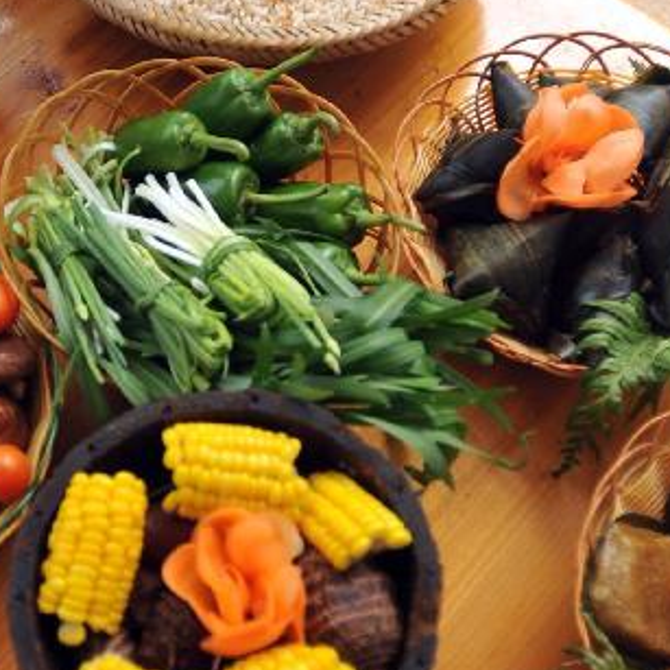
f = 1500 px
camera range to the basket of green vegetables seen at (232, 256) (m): 0.853
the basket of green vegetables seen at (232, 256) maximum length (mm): 321
